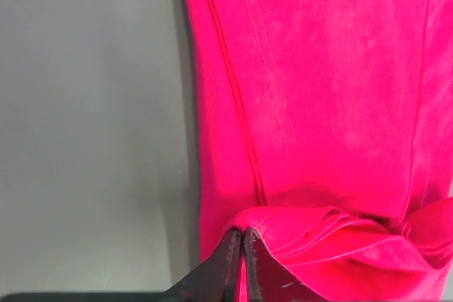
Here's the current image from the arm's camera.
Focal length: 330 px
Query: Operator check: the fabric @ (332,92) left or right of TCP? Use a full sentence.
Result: With the gripper as reference, the fabric @ (332,92) sits to the right.
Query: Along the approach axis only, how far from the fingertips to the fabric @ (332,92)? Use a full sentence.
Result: Along where the gripper points, the separation between its tips and the fabric @ (332,92) is 8.4 cm.
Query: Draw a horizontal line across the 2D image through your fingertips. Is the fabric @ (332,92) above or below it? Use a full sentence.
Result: The fabric @ (332,92) appears above the fingertips in the 2D image.
